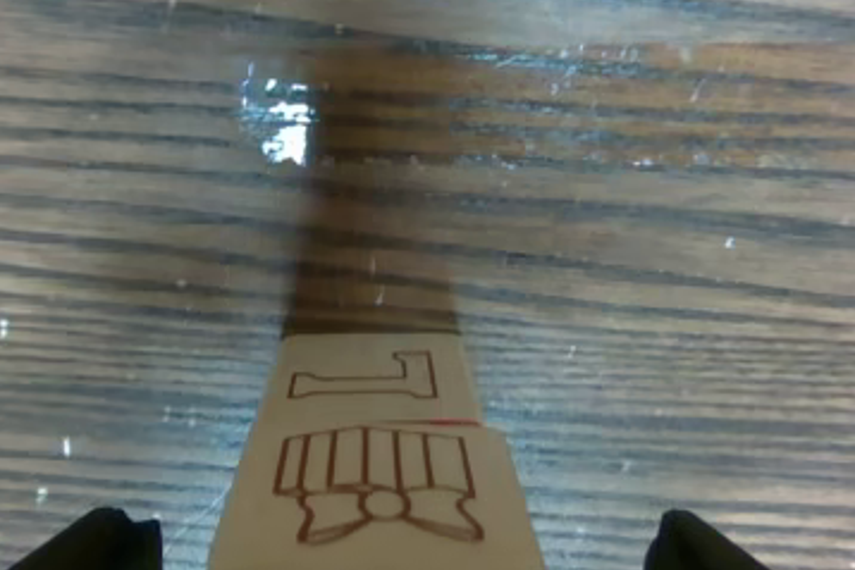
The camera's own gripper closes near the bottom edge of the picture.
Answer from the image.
[INFO] tool tip to the reddish drawing near (364, 473) (cm): 1.7
